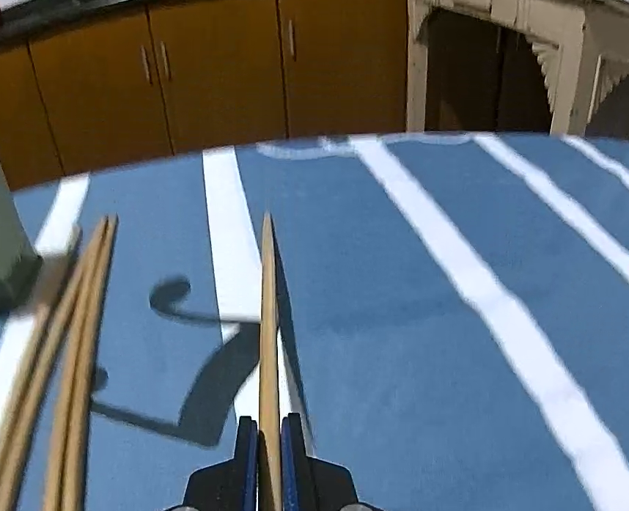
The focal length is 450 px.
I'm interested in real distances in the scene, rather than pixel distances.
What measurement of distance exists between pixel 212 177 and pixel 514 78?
155.9cm

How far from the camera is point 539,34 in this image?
717 millimetres

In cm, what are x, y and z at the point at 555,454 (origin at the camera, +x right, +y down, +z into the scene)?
(10.6, 8.0, 16.0)

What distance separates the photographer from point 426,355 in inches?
8.17

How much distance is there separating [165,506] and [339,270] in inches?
6.26

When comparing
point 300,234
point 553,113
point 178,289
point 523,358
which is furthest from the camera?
point 553,113

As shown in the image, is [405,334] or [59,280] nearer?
[405,334]

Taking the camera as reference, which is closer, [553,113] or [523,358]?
[523,358]

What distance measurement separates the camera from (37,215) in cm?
32.7

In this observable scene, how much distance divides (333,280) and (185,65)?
4.059ft

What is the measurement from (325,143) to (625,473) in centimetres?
34.8

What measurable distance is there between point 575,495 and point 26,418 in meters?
0.246

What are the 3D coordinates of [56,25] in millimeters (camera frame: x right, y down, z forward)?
(-733, -719, 1064)

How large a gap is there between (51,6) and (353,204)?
1.832 m

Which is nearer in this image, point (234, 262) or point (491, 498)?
point (491, 498)

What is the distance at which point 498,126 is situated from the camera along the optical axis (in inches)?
64.35

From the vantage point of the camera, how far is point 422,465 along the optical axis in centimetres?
16.1

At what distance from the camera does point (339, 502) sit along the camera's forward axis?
0.078 meters

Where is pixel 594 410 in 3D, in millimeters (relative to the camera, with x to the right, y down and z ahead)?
(136, 68, 177)

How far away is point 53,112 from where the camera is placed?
1216 millimetres

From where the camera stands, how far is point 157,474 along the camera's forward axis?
0.156 metres

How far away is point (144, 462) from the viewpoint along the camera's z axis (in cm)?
16.0

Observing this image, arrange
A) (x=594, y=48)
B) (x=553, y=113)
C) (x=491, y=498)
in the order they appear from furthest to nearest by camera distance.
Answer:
(x=553, y=113) > (x=594, y=48) > (x=491, y=498)
